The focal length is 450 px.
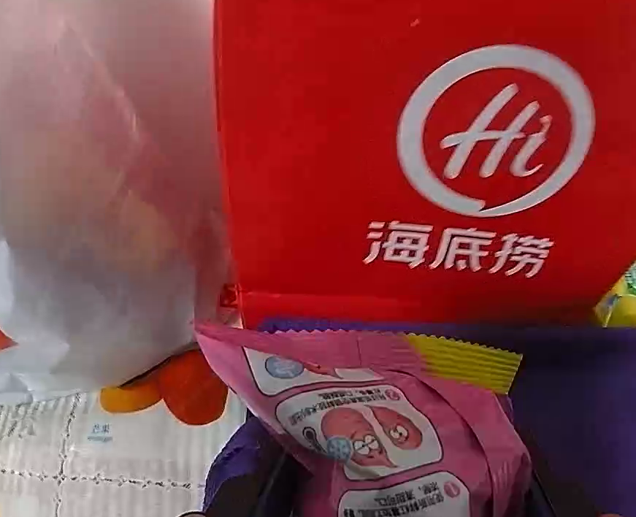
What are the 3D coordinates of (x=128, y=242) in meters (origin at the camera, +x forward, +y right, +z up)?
(0.199, -0.090, 0.010)

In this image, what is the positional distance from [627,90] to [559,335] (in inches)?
6.36

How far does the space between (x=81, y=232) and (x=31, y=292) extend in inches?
1.30

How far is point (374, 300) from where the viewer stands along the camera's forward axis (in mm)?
241

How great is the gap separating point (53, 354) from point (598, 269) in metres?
0.29

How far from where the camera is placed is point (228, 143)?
174 millimetres

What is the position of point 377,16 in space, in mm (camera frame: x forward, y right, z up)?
(136, 16, 83)

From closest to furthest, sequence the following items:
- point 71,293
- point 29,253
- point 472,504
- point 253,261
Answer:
point 472,504 → point 29,253 → point 71,293 → point 253,261

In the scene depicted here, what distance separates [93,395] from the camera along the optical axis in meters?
0.24

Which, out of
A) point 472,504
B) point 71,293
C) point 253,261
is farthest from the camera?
point 253,261

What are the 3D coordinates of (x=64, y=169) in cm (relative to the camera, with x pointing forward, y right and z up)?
(15.7, -10.2, 3.8)

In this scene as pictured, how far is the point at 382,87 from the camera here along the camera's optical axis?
157mm

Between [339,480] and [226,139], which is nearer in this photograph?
[339,480]

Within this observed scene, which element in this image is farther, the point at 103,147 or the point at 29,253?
the point at 103,147

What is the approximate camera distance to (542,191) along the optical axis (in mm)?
186

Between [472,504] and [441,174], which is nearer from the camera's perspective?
[472,504]

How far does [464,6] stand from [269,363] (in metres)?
0.13

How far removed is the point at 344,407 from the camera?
84mm

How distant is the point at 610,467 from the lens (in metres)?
0.21

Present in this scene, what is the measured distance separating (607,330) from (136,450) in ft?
0.99

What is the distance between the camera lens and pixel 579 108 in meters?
0.15

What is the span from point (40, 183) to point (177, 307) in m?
0.11

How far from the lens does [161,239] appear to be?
22.0 centimetres
